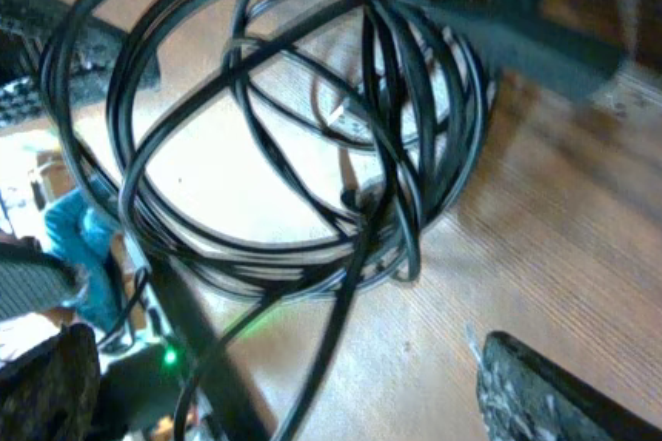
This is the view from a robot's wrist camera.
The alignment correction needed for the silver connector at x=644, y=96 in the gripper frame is 7.2 cm to the right and 4.3 cm up.
